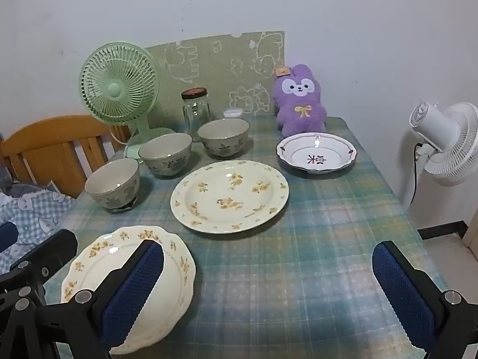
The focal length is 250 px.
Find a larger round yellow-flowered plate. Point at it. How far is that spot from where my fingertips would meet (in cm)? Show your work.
Where the fingertips would meet: at (269, 240), depth: about 12.9 cm
Larger round yellow-flowered plate: at (224, 197), depth: about 46.5 cm
Ahead = object depth - fingertip depth = 46.5 - 12.9 = 33.6 cm
Right of the fingertips: about -8.1 cm
Down from the fingertips: about 1.4 cm
Distance = sqrt(ahead^2 + right^2 + down^2) = sqrt(33.6^2 + (-8.1)^2 + 1.4^2) = 34.6 cm
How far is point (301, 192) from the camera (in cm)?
47.2
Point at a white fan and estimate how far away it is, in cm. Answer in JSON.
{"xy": [454, 134], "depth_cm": 61.4}
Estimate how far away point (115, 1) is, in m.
0.562
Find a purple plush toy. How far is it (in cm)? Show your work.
Location: (297, 93)
Edges: (276, 104), (320, 96)
Size in pixels = sqrt((320 - 276)^2 + (104 - 96)^2) = 45 px
Real size: about 12.4 cm
Distance from the camera = focal length * real size / size in pixels = 250 * 12.4 / 45 = 68.9 cm
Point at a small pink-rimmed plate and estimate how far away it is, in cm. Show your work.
Location: (313, 153)
Edges: (277, 153), (356, 153)
Size in pixels = 356 - 277 = 79 px
Real size: about 17.5 cm
Distance from the camera = focal length * real size / size in pixels = 250 * 17.5 / 79 = 55.4 cm
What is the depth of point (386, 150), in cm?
88.1
